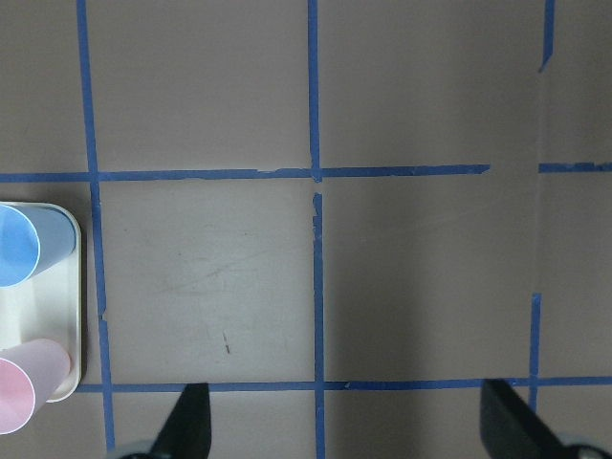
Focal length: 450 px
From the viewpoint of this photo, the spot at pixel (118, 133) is 18.4 inches away.
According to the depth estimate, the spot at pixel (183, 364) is 19.8 inches from the camera.
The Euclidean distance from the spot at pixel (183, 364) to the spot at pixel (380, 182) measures 11.8 inches.
